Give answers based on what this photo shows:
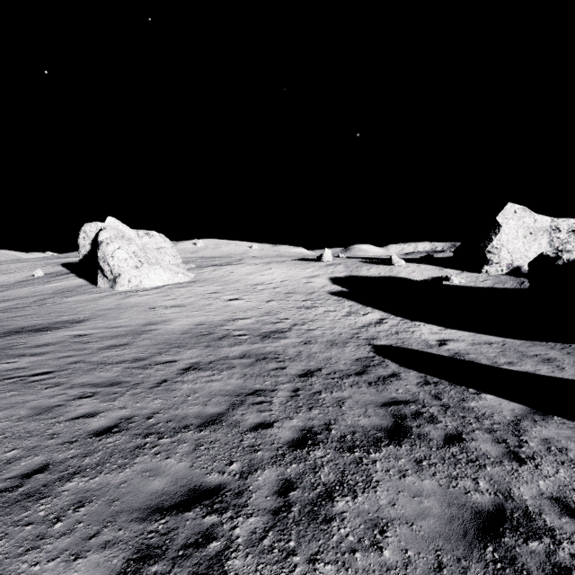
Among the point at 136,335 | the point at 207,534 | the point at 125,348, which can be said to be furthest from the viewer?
the point at 136,335

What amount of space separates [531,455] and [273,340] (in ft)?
33.7

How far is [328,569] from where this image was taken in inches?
126

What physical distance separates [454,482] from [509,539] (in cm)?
106

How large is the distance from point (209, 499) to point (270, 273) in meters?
30.0

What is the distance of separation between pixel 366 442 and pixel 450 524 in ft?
6.95

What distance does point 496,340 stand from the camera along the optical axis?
15.8 metres

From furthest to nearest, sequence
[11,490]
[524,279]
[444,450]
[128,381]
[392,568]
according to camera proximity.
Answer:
[524,279] → [128,381] → [444,450] → [11,490] → [392,568]

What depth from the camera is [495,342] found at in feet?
50.0

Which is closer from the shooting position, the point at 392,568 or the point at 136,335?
the point at 392,568

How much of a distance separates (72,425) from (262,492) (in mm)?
4698

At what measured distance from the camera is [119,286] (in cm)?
2778

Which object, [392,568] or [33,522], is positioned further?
[33,522]

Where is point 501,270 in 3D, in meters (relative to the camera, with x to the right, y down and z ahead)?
(23.06, -1.79, 30.94)

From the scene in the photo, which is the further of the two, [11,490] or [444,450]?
[444,450]

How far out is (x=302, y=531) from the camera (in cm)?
370

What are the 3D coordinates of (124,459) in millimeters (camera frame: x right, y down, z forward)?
(-2882, 3041, 5082)

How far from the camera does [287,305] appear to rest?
74.3ft

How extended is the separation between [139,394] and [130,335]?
7260 millimetres

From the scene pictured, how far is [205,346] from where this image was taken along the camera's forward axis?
12.9 metres

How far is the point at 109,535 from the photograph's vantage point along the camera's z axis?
354cm

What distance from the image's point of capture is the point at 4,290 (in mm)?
34312

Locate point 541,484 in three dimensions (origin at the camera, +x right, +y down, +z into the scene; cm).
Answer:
(418, 325, 473)
